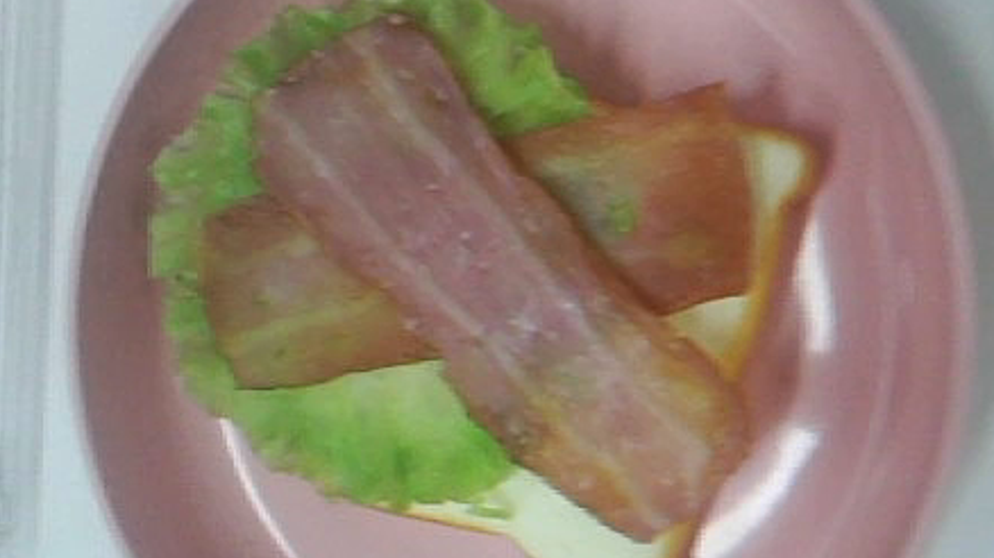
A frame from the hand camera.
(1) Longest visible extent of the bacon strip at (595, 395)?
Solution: About 13 cm, I think.
